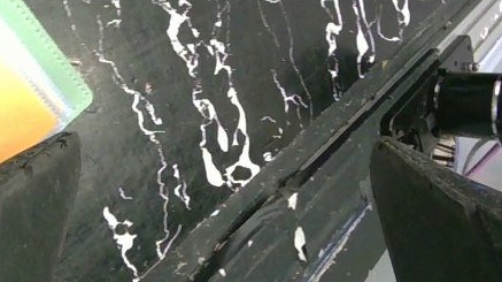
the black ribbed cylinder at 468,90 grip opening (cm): 6
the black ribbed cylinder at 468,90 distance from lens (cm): 45
